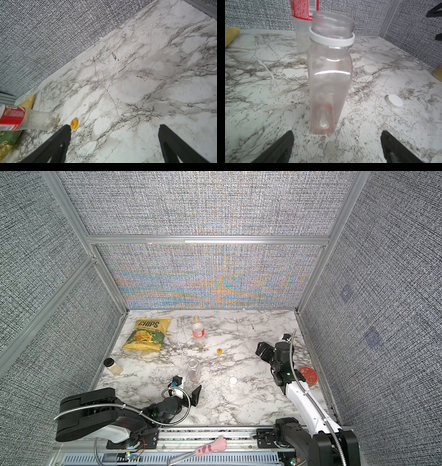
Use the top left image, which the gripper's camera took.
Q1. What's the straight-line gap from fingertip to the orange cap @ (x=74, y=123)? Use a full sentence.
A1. The orange cap @ (x=74, y=123) lies roughly 0.272m from the fingertips.

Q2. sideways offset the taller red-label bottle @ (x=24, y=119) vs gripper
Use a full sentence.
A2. Relative to the jaws, the side-to-side position of the taller red-label bottle @ (x=24, y=119) is 0.272m left.

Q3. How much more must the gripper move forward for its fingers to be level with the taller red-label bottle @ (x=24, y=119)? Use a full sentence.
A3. The gripper's remaining advance to be level with the taller red-label bottle @ (x=24, y=119) is 0.126m.

